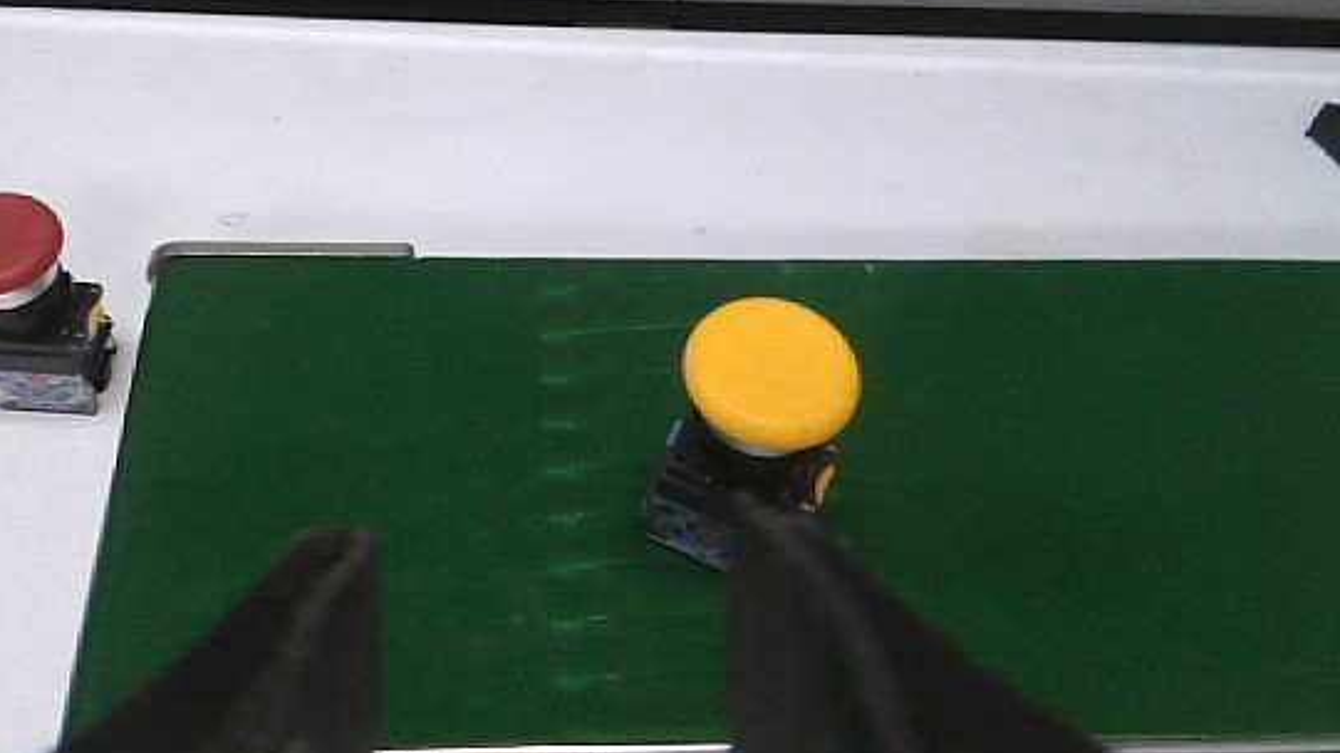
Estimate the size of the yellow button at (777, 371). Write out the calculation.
Actual size ~ 3.9 cm
Edge pixels: (689, 391), (854, 355)
Size in the image = sqrt((854 - 689)**2 + (391 - 355)**2) = 169 px
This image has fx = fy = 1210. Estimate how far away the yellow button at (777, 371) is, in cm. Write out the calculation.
Depth = focal length * actual size / size in the image = 1210 * 3.9 / 169 = 27.9 cm
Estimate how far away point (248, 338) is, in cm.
34.9
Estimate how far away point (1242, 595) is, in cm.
31.5
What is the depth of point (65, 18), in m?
0.524
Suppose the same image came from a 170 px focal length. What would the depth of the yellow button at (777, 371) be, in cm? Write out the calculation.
Depth = focal length * actual size / size in the image = 170 * 3.9 / 169 = 3.9 cm
